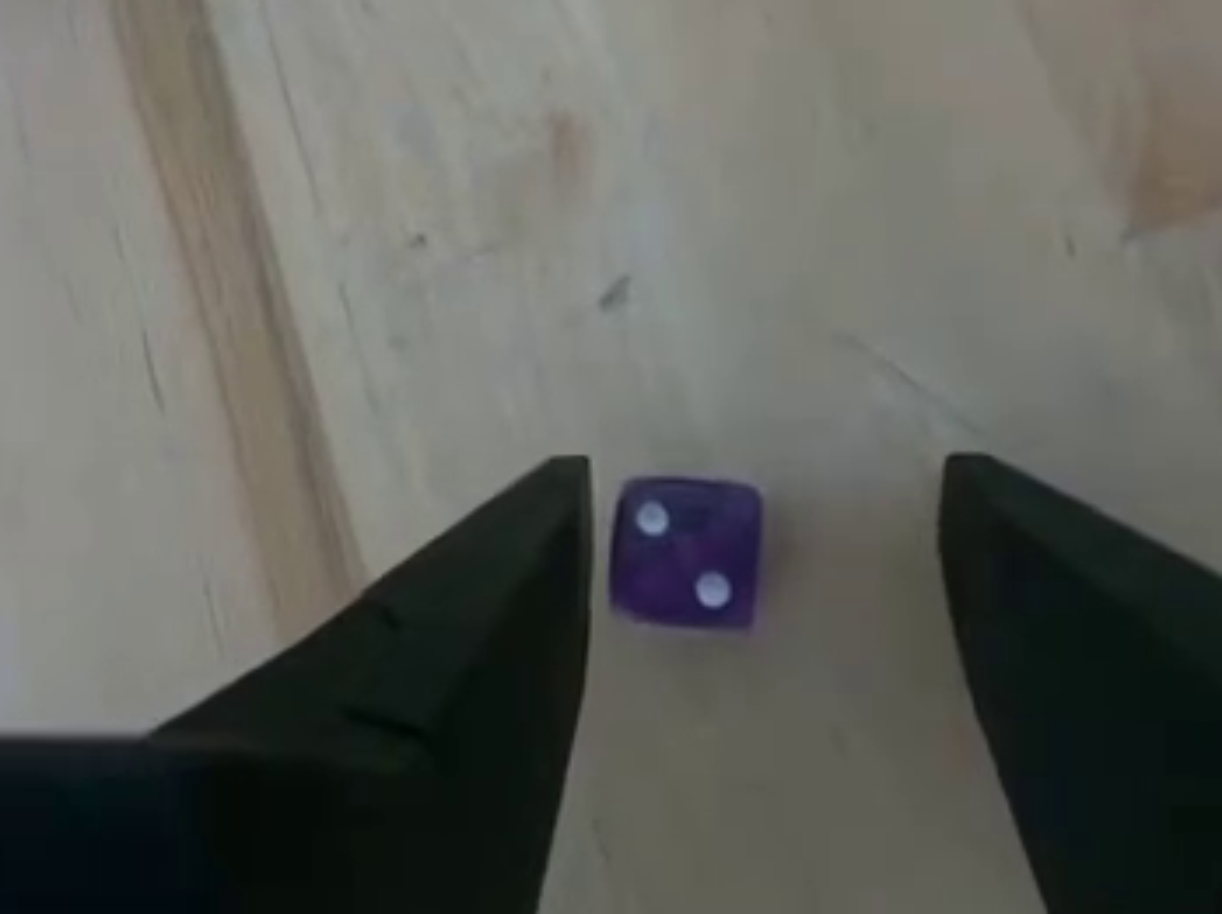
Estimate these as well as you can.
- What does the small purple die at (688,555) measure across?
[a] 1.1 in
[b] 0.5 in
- b
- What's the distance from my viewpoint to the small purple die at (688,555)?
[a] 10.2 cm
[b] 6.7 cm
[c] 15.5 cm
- a
